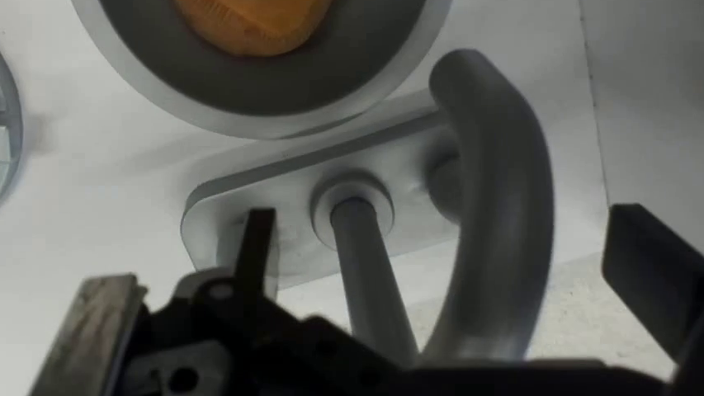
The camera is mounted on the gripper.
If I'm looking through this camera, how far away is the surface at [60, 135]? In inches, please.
12 inches
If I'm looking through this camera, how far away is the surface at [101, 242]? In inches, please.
13 inches
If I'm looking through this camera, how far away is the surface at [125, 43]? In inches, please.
10 inches
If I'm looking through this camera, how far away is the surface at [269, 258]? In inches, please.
5 inches
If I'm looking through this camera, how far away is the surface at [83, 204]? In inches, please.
13 inches
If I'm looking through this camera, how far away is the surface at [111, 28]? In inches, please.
10 inches
